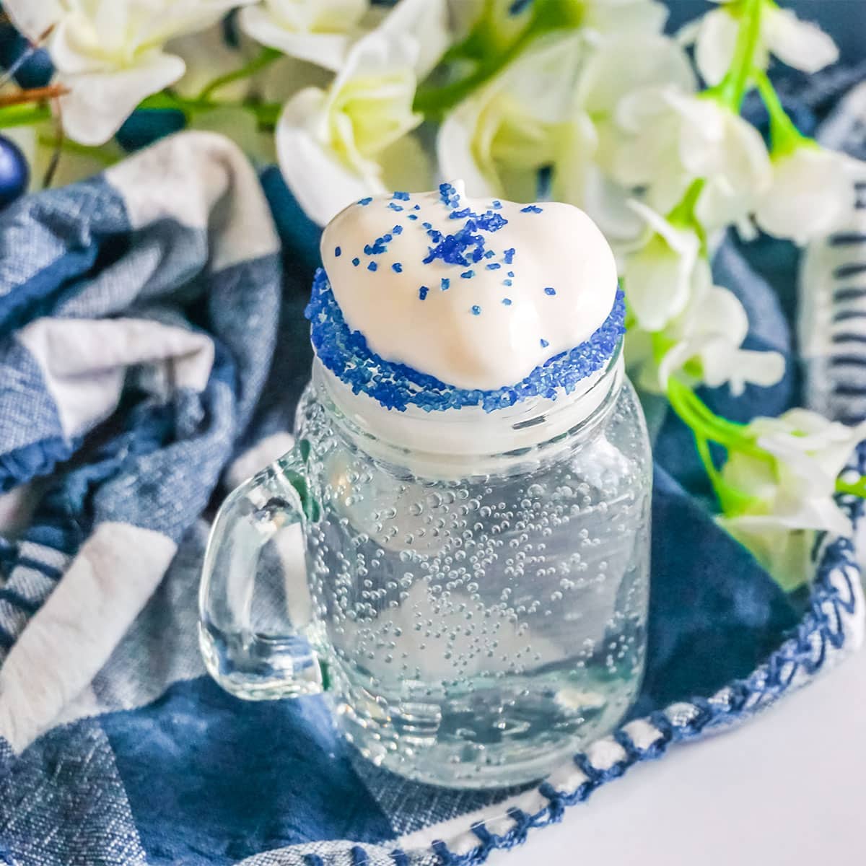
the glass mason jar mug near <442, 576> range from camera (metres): 0.298
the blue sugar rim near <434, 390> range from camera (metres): 0.262
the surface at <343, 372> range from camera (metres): 0.270
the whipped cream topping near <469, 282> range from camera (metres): 0.260
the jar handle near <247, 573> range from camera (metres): 0.314
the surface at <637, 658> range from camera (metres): 0.330
